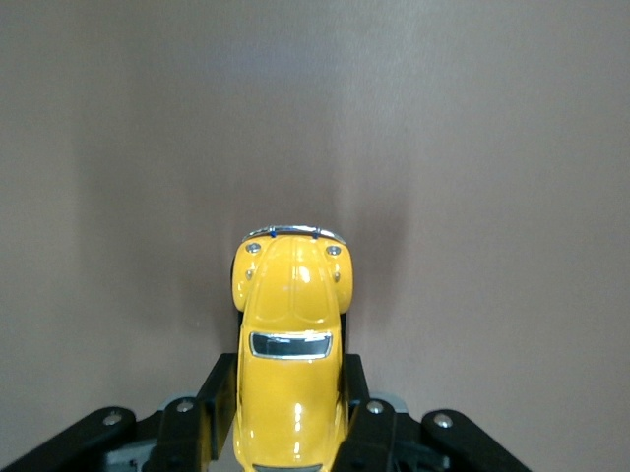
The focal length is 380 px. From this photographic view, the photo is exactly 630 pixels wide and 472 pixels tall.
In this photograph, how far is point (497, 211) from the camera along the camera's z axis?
0.158 metres

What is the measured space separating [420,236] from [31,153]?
15.9 cm

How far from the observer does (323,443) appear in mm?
137

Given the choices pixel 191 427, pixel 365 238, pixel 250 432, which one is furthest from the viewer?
pixel 365 238

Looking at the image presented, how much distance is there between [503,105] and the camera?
0.505ft

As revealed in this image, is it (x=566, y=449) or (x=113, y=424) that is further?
(x=566, y=449)

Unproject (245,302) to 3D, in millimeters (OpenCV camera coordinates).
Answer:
(-27, 24, 143)

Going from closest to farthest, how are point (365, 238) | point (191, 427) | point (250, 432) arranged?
point (191, 427) → point (250, 432) → point (365, 238)

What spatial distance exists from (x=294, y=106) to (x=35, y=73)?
101 millimetres

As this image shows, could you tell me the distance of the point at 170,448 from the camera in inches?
3.57

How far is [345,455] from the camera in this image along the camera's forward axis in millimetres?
88

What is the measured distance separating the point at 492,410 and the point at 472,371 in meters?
0.021

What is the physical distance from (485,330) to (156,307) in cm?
14.0

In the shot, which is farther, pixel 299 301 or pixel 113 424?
pixel 299 301

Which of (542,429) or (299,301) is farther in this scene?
(542,429)

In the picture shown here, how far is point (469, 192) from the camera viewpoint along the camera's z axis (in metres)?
0.157

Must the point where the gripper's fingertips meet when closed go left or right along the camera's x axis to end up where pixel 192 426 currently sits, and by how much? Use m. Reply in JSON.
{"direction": "left", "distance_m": 0.024}

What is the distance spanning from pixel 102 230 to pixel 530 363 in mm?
189

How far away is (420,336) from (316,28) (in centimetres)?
13.3

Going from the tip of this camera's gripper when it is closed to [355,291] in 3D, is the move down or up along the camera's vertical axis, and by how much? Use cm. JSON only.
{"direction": "up", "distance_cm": 3.7}

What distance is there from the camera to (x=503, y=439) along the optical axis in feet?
0.552

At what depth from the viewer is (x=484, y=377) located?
165 mm

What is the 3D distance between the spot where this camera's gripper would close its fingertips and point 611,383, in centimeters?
14.1

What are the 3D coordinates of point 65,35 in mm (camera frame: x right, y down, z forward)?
(-97, -78, 146)

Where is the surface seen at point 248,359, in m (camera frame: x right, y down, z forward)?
(-0.025, 0.044, 0.136)

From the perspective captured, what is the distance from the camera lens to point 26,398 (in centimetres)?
15.9

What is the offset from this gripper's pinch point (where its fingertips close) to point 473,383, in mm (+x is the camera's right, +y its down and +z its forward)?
(79, 4, 1)
